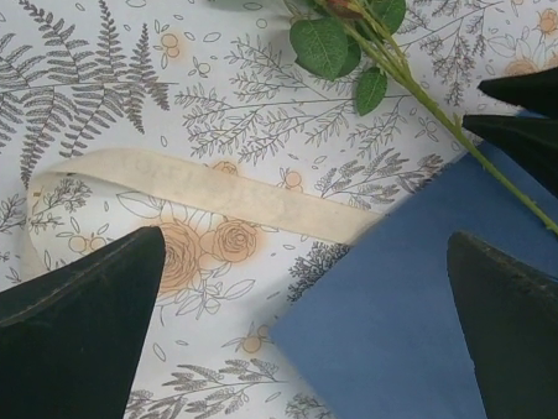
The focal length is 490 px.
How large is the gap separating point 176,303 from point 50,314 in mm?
209

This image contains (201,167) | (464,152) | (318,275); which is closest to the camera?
(201,167)

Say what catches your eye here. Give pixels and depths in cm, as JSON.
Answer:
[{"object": "ribbon", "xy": [196, 189], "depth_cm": 29.0}]

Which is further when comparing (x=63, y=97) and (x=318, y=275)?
(x=318, y=275)

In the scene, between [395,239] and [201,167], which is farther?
[395,239]

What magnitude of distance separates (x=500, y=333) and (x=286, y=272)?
208 mm

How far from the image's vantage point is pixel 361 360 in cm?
30.7

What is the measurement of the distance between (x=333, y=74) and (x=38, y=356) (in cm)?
22.1

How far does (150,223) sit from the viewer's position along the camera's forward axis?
0.937 feet

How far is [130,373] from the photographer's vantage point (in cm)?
12.9

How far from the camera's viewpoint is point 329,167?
311mm

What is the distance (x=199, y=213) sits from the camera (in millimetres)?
292

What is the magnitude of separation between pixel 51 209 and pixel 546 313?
0.25m

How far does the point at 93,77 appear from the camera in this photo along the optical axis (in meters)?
0.27

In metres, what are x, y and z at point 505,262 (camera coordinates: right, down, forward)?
(0.053, 0.012, 0.110)

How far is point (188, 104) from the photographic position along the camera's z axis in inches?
11.17

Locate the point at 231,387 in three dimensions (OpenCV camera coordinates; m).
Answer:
(-0.029, 0.110, 0.309)

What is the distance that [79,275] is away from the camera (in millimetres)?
105
